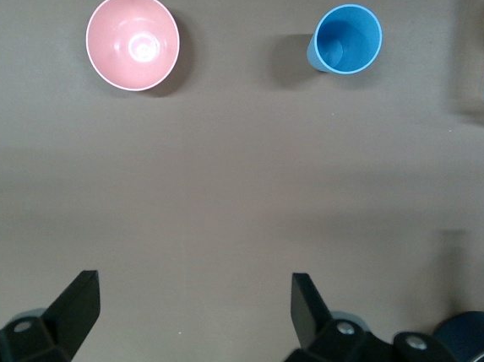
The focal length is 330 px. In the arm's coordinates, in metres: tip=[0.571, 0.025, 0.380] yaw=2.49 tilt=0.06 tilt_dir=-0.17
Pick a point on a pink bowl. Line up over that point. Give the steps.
Pink bowl: at (132, 32)
Going straight down, the gripper lands at: (223, 164)
Gap right in the image ≈ -0.137 m
Gap up in the image ≈ 0.208 m
Image right, in the arm's axes = (cos(yaw), sin(yaw)) = (cos(2.49), sin(2.49)) = (-0.795, 0.606)
Image up, in the arm's axes = (-sin(yaw), cos(yaw)) = (-0.606, -0.795)
Move = gap right × image right + gap up × image up = -0.137 × (-0.795, 0.606) + 0.208 × (-0.606, -0.795) = (-0.017, -0.248) m
Goal = tip + move = (0.571, 0.025) + (-0.017, -0.248) = (0.554, -0.223) m
Distance to move = √((-0.017)² + (-0.248)²) = 0.249 m
Lined up to begin with (within 0.02 m)? 0.249 ≥ 0.02, so no
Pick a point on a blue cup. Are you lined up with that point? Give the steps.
Blue cup: at (345, 45)
Going straight down, the gripper lands at: (223, 164)
Gap right in the image ≈ 0.186 m
Gap up in the image ≈ 0.181 m
Image right, in the arm's axes = (cos(yaw), sin(yaw)) = (cos(2.49), sin(2.49)) = (-0.795, 0.606)
Image up, in the arm's axes = (-sin(yaw), cos(yaw)) = (-0.606, -0.795)
Move = gap right × image right + gap up × image up = 0.186 × (-0.795, 0.606) + 0.181 × (-0.606, -0.795) = (-0.258, -0.031) m
Goal = tip + move = (0.571, 0.025) + (-0.258, -0.031) = (0.313, -0.006) m
Distance to move = √((-0.258)² + (-0.031)²) = 0.260 m
Lined up (within 0.02 m)? 0.260 ≥ 0.02, so no
